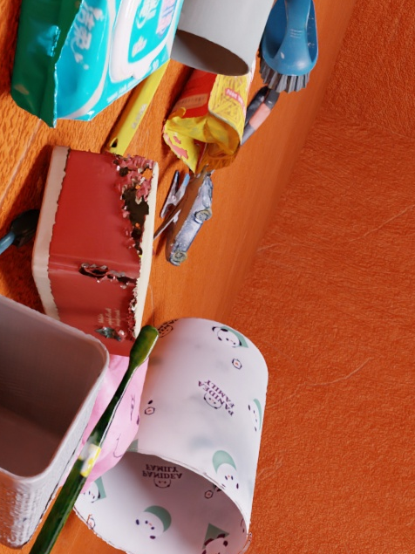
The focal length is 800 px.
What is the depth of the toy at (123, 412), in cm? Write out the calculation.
Endpoints: (150, 327), (97, 478)
Actual span ≈ 15.4 cm
Span in the image = √((150 - 97)² + (478 - 327)²) = 160 px
Distance = focal length × actual span / span in the image = 800 × 15.4 / 160 = 77.0 cm
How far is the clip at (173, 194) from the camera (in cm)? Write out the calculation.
Endpoints: (182, 171), (164, 219)
Actual span ≈ 5.6 cm
Span in the image = √((182 - 164)² + (219 - 171)²) = 51 px
Distance = focal length × actual span / span in the image = 800 × 5.6 / 51 = 87.8 cm
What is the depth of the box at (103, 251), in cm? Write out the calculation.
Endpoints: (141, 156), (108, 351)
Actual span ≈ 12.9 cm
Span in the image = √((141 - 108)² + (351 - 156)²) = 198 px
Distance = focal length × actual span / span in the image = 800 × 12.9 / 198 = 52.1 cm
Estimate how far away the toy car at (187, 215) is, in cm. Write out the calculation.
Endpoints: (209, 173), (171, 264)
Actual span ≈ 11.4 cm
Span in the image = √((209 - 171)² + (264 - 173)²) = 99 px
Distance = focal length × actual span / span in the image = 800 × 11.4 / 99 = 92.1 cm
